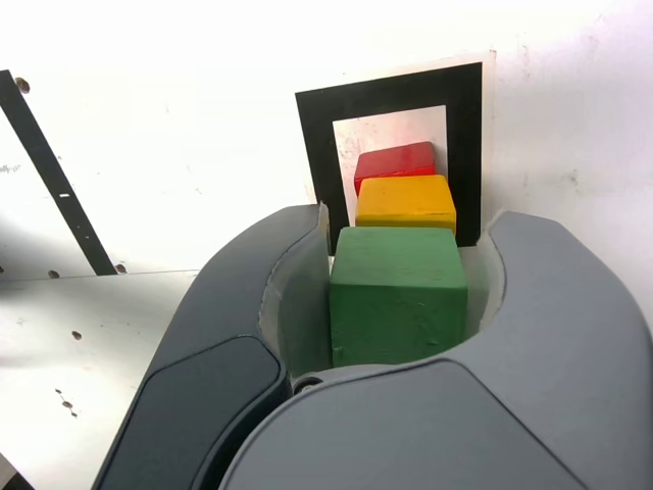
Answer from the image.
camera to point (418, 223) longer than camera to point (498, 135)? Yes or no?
No.
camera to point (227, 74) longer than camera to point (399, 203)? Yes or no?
Yes.
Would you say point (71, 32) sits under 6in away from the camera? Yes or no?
No.
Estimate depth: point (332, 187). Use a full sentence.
In this image, the depth of point (332, 187) is roughly 9.6in.
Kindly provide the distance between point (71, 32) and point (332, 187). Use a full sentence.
From point (71, 32) to point (332, 187) it is 6.7in.
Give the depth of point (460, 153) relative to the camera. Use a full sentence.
In camera coordinates, point (460, 153) has a depth of 8.7in.
